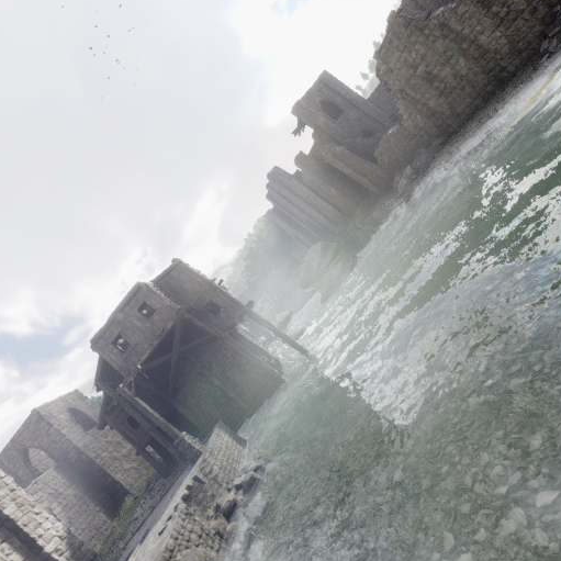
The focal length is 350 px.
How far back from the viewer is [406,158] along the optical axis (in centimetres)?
2849

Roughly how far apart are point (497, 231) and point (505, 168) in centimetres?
473

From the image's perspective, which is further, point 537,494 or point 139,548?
point 139,548

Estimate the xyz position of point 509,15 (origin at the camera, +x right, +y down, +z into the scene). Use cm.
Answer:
(1039, -1207, 1645)

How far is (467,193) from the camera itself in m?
15.7

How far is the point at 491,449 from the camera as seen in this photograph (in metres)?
5.21

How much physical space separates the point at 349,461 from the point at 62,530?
12279 mm

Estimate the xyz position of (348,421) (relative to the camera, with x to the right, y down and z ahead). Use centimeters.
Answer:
(182, 382, 980)

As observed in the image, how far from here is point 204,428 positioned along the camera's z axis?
69.6 feet

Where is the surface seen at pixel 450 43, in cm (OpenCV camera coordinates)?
(896, -1260, 1899)

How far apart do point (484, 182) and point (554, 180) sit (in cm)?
531

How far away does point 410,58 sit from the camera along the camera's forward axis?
21.1m

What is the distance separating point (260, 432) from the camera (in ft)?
54.5

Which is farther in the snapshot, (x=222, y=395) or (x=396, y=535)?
(x=222, y=395)

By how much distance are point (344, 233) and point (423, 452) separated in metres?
40.0

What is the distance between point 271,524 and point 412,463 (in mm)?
4639

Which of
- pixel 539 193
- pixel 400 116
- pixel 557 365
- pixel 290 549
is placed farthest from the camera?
pixel 400 116

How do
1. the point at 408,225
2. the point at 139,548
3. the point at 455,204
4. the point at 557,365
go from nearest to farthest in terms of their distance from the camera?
the point at 557,365, the point at 139,548, the point at 455,204, the point at 408,225

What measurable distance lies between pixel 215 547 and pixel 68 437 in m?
24.9

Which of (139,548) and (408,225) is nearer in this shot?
(139,548)

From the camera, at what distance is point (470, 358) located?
7.22 metres

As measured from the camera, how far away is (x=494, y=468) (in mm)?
4904

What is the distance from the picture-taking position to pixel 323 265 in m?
39.3
